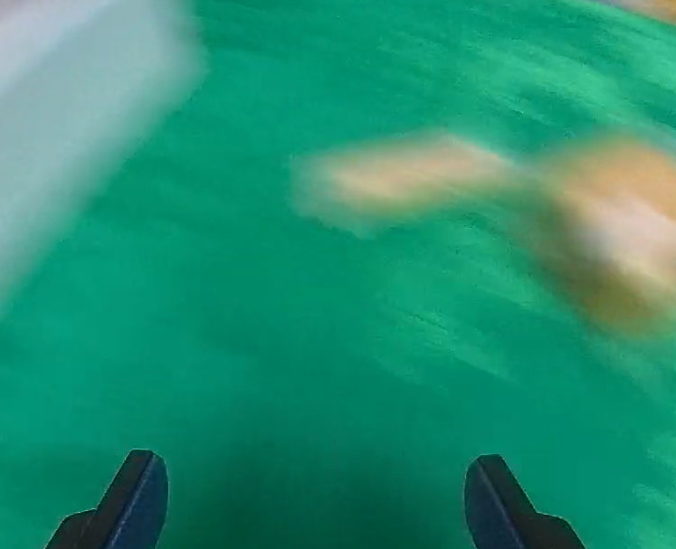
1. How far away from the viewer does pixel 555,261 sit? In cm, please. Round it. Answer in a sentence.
Pixel 555,261 has a depth from the camera of 24 centimeters.
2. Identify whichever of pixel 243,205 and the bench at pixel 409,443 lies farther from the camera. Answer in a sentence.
Comparing the bench at pixel 409,443 and pixel 243,205, the more distant object is pixel 243,205.
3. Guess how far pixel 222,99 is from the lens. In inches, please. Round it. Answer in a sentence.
The z-distance from the camera to pixel 222,99 is 14 inches.
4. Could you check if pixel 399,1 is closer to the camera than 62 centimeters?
yes
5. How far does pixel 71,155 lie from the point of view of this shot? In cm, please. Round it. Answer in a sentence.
Pixel 71,155 is at a depth of 28 centimeters.
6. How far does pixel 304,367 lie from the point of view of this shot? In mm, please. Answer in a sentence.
Pixel 304,367 lies at roughly 216 millimeters from the camera.
